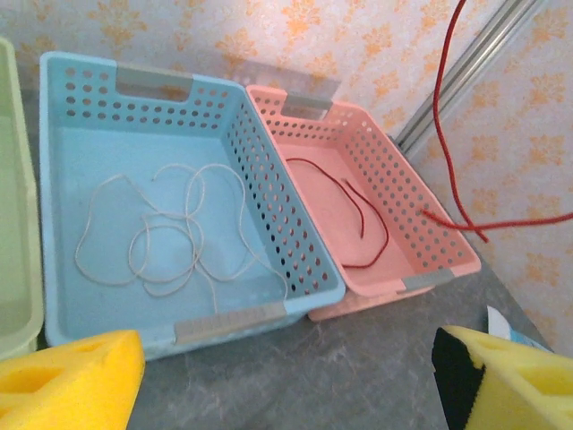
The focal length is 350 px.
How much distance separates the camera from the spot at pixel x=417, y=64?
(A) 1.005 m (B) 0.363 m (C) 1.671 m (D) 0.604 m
(D) 0.604 m
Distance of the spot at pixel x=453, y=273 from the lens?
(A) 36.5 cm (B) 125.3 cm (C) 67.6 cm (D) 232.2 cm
(A) 36.5 cm
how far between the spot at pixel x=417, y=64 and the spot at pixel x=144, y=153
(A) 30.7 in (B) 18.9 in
(B) 18.9 in
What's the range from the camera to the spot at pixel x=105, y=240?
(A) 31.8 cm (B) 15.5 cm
(A) 31.8 cm
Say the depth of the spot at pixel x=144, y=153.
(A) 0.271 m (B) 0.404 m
(B) 0.404 m
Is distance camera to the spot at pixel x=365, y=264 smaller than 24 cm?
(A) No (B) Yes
(A) No
